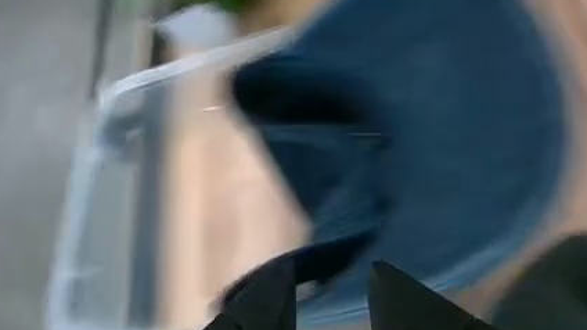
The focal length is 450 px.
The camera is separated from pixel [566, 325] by 23 centimeters.
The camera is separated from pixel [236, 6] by 51 centimeters.
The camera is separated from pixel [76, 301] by 27 centimeters.
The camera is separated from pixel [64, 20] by 242 centimeters.
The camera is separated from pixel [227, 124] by 46 centimeters.
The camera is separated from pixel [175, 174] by 47 centimeters.
